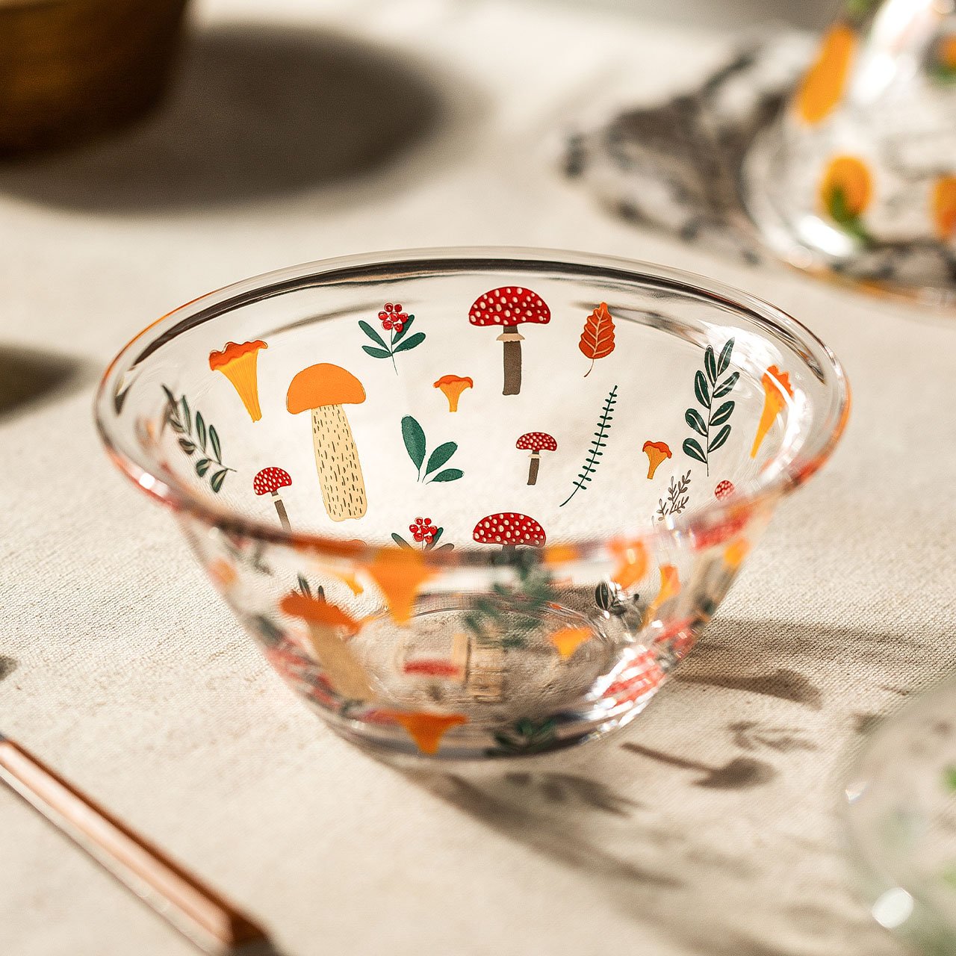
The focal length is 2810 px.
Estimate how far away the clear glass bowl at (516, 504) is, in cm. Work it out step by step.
Edges: (95, 415), (848, 415)
Physical size ≈ 17.2 cm
Size in pixels = 848 − 95 = 753 px
Depth = focal length × physical size ÷ size in pixels = 2810 × 17.2 ÷ 753 = 64.2 cm
